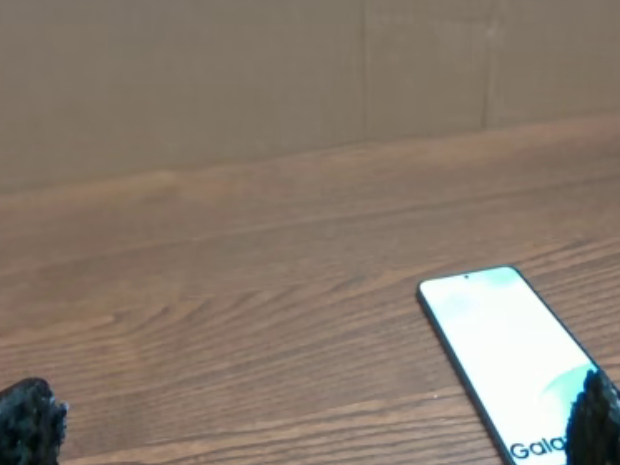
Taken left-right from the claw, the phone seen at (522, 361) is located 12 centimetres to the right.
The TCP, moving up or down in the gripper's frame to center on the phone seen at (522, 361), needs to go 14 centimetres down.
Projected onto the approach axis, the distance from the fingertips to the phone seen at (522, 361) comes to 18 centimetres.
